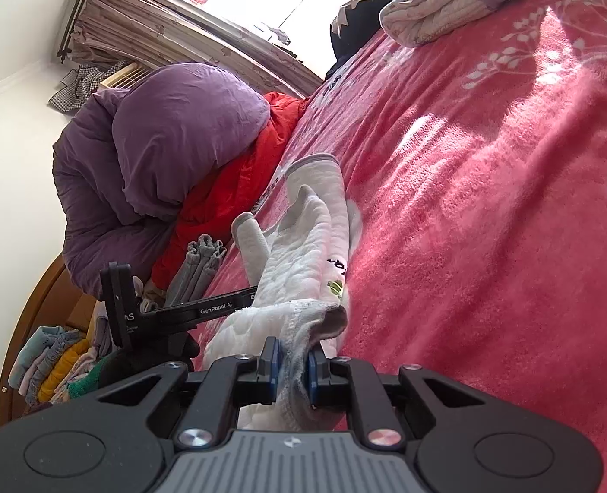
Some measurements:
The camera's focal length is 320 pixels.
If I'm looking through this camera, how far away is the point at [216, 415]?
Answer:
Somewhere near 60 mm.
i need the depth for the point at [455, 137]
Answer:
Looks like 220 mm.
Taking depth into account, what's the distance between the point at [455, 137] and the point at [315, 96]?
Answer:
My estimate is 836 mm.
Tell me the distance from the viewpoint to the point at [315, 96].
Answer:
953 mm.
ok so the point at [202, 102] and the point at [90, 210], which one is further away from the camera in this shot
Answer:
It's the point at [90, 210].
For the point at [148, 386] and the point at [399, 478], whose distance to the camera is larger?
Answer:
The point at [148, 386] sits farther back.
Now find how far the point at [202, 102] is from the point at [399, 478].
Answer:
812 mm
